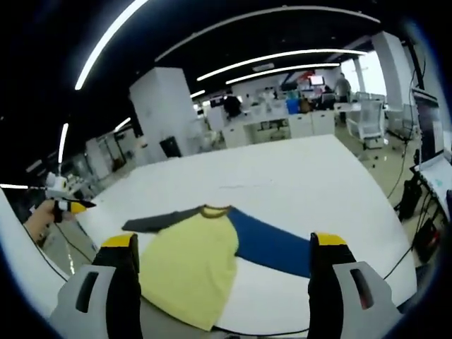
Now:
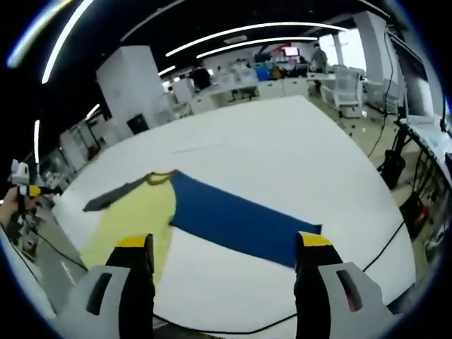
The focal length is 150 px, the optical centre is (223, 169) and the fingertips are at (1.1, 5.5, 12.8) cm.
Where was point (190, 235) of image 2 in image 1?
[255, 264]
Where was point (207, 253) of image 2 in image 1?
[270, 280]
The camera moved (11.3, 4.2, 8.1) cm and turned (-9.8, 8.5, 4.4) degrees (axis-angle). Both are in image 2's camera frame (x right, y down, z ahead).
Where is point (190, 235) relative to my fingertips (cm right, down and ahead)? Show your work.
Same point in image 1: (255, 264)
Lens distortion: too large to triangulate
Estimated depth ≈ 28.4 cm
Right of the camera ≈ -6.8 cm
Down from the camera ≈ 13.6 cm
Offset = (right, down, depth) − fingertips = (-6.8, 13.6, 28.4) − (1.1, 5.5, 12.8) = (-7.9, 8.1, 15.6) cm
Would the fingertips close on that exact spot? no
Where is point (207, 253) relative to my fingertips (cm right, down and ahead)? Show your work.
Same point in image 1: (270, 280)
Lens distortion: too large to triangulate
Estimated depth ≈ 24.2 cm
Right of the camera ≈ -2.9 cm
Down from the camera ≈ 15.3 cm
Offset = (right, down, depth) − fingertips = (-2.9, 15.3, 24.2) − (1.1, 5.5, 12.8) = (-4.0, 9.8, 11.4) cm
Would the fingertips close on that exact spot? no
